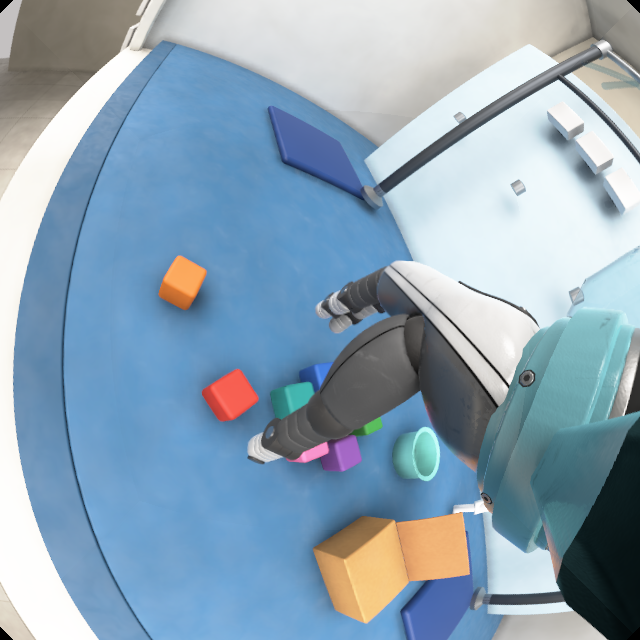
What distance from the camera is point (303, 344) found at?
1.231ft

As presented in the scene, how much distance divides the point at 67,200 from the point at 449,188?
903 mm

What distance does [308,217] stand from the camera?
507 mm

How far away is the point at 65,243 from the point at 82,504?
27.0cm

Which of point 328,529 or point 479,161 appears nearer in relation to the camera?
point 328,529

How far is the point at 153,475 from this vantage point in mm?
188

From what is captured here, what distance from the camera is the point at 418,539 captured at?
0.253m

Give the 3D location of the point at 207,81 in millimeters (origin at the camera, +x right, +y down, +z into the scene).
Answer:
(-314, -665, 486)

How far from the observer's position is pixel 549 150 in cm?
43.6

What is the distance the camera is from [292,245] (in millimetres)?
442

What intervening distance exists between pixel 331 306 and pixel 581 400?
0.166m

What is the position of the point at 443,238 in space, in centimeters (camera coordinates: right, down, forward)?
(37.0, -24.4, 71.8)

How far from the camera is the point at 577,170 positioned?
38.7cm

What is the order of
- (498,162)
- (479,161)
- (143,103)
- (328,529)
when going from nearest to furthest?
(328,529) < (143,103) < (498,162) < (479,161)

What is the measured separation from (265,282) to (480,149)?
0.768 m

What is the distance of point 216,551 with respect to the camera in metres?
0.186

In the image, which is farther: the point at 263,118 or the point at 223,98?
the point at 263,118

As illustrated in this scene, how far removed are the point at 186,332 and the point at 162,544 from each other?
0.229 m

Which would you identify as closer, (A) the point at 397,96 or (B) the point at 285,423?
(B) the point at 285,423

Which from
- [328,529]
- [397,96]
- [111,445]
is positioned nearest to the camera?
[111,445]

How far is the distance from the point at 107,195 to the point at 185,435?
313 millimetres

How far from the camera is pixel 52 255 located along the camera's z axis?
18.0 cm

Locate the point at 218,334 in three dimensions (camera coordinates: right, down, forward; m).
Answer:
(-0.118, 0.017, 0.296)
